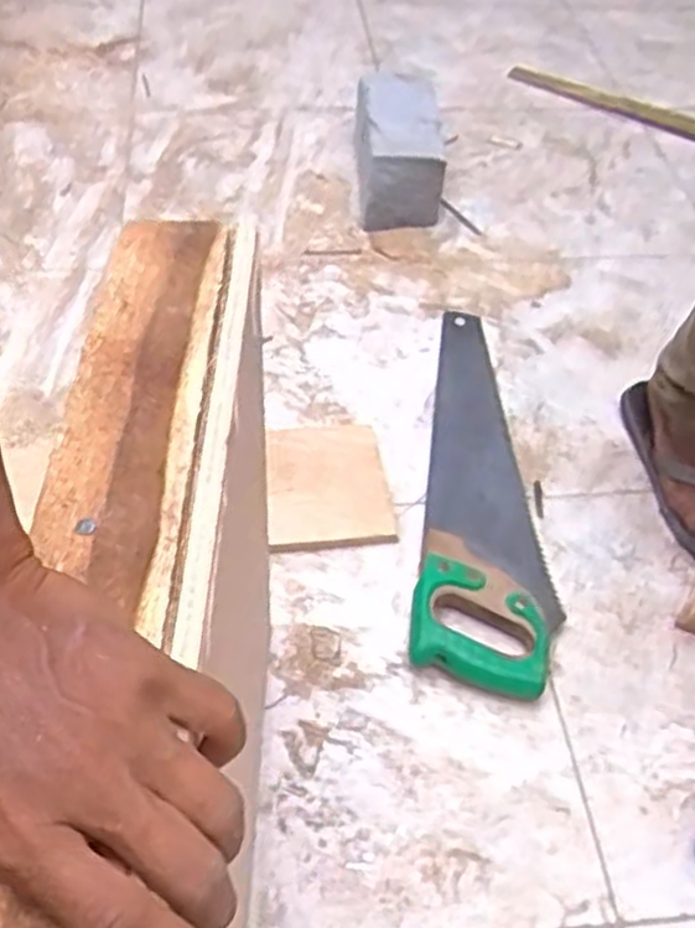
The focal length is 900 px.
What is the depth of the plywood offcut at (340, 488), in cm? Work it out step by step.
Edge pixels: (267, 492), (391, 493)
True span ≈ 12.2 cm
Apparent span = √((391 − 267)² + (493 − 492)²) = 124 px
Depth = focal length × true span / apparent span = 900 × 12.2 / 124 = 88.5 cm
